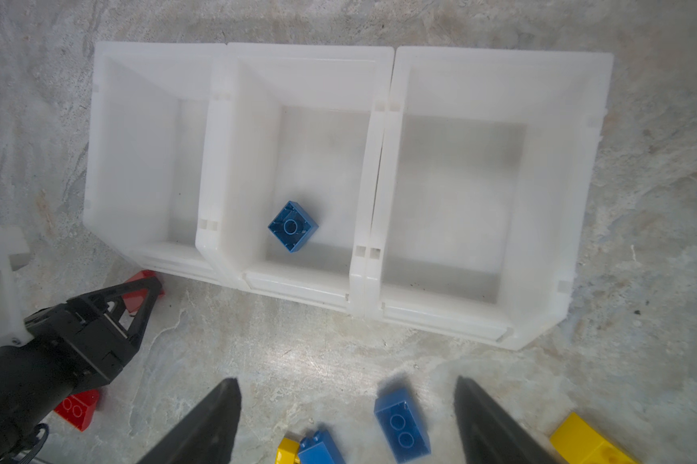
Prompt: To increase the gap between the red sloped lego near (75, 409) and the small yellow lego brick near (601, 462) by moving only the red sloped lego near (75, 409), do I sweep it right or left in the image?
Response: Left.

Prompt: Is it true that the small yellow lego brick near (601, 462) is closer to the camera than the red sloped lego near (75, 409)?
Response: Yes.

Prompt: Sweeping a vertical line from the image's left edge toward its right, would it reach the small yellow lego brick near (601, 462) before the blue lego near (395, 411)?
Response: No.

Prompt: To make the blue lego near (395, 411)'s bounding box enclose the red sloped lego near (75, 409) as well, do you extend it on the left or right side?
Response: Left.

Prompt: If a robot cleared objects in order of distance from the camera, nearest first, would the small yellow lego brick near (601, 462) be cleared before the red sloped lego near (75, 409)?
Response: Yes.

